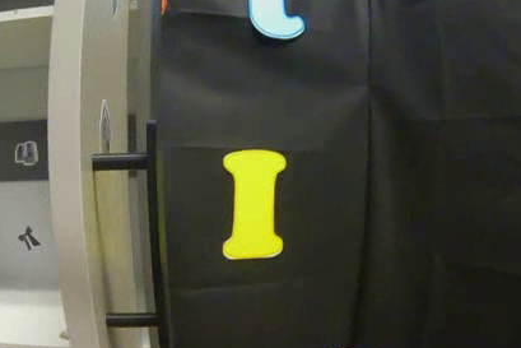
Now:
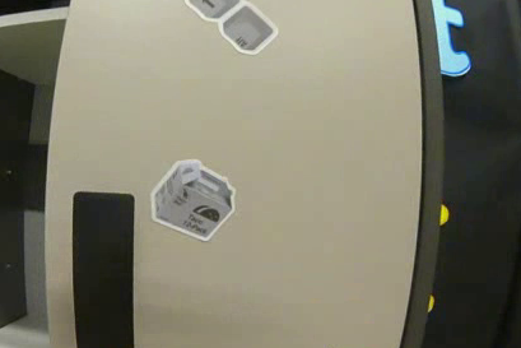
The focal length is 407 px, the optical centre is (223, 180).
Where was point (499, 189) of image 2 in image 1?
[339, 139]
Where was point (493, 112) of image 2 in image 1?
[331, 68]
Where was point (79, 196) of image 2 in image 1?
moved
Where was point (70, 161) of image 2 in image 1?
moved
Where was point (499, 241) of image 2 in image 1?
[345, 186]
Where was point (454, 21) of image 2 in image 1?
out of view
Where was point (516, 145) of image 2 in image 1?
[355, 98]
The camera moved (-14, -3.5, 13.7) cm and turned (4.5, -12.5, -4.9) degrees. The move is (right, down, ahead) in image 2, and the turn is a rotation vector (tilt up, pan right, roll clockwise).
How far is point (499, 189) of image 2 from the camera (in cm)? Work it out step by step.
Same point in image 1: (339, 139)
Lens distortion: too large to triangulate
Estimated depth ≈ 85.2 cm
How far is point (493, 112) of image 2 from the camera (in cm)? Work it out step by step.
Same point in image 1: (331, 68)
Lens distortion: too large to triangulate
Estimated depth ≈ 86.0 cm
